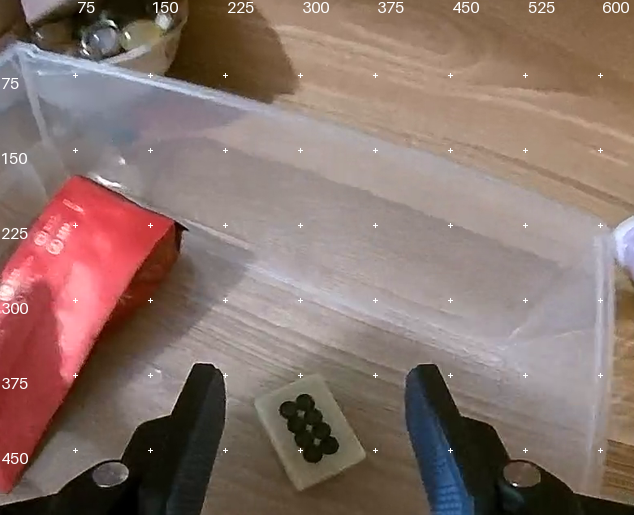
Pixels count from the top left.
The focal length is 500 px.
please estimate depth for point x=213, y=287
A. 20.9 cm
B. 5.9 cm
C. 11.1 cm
A. 20.9 cm
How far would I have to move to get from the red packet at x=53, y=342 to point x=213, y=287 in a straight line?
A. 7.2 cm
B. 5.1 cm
A. 7.2 cm
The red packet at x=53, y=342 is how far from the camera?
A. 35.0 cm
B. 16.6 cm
B. 16.6 cm
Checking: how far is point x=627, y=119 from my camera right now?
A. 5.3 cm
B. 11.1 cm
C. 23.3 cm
C. 23.3 cm
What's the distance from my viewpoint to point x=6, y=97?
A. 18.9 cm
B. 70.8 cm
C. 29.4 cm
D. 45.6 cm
A. 18.9 cm
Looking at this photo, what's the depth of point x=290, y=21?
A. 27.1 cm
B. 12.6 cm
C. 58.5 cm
A. 27.1 cm
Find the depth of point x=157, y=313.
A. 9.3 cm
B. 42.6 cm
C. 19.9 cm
C. 19.9 cm
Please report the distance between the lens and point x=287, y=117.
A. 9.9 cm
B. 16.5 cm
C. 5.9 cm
B. 16.5 cm
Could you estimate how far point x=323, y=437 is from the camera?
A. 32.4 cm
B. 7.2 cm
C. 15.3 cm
C. 15.3 cm
